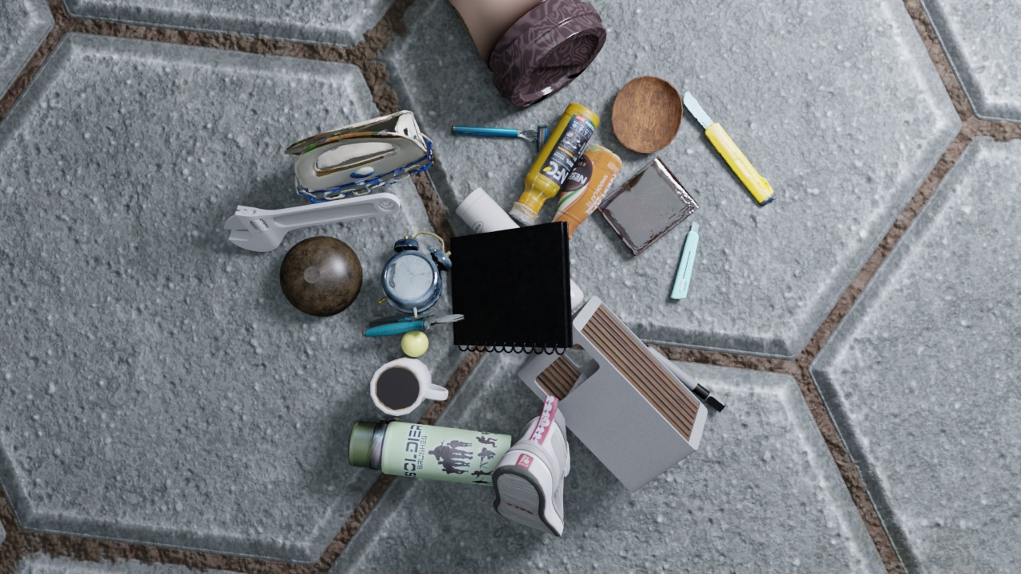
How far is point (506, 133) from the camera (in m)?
1.078
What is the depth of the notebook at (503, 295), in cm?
100.4
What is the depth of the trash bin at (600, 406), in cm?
101.1
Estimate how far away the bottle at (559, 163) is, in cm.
106.9
